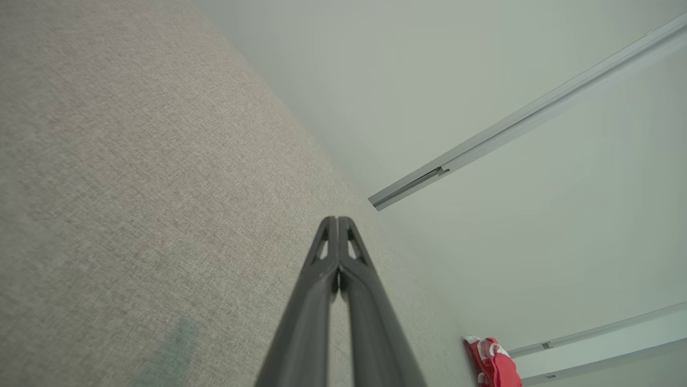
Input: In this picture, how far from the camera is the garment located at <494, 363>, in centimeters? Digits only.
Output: 45
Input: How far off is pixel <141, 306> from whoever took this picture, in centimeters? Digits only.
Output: 13
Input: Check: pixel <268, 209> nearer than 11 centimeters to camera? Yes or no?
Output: no
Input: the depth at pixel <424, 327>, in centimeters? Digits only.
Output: 39
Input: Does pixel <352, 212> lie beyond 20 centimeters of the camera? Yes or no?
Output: yes
